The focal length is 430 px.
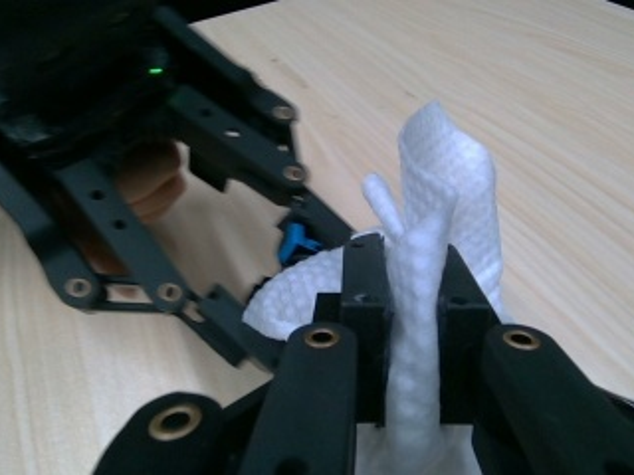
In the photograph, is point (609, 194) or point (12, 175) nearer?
point (12, 175)

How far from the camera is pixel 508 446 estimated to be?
5.8 cm

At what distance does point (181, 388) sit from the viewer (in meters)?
0.174

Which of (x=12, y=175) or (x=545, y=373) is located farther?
(x=12, y=175)

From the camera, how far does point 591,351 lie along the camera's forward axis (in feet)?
0.539

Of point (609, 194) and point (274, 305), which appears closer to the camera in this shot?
point (274, 305)

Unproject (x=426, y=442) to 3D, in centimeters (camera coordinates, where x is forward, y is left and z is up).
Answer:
(7.6, -2.0, -3.7)

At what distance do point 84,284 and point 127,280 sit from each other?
0.011m

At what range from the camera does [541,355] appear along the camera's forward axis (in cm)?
6.2

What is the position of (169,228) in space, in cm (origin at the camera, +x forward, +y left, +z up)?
(23.4, 7.7, 0.5)

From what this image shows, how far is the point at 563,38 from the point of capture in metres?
0.342

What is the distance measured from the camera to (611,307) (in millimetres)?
176

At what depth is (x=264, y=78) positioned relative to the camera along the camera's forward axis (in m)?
0.333

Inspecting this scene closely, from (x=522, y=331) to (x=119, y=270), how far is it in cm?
11.2

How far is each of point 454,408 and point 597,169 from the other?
0.220m

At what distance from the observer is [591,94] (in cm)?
28.4

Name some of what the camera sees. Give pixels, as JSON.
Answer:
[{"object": "white wipe", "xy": [442, 189]}]

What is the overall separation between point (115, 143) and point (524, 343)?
0.413ft
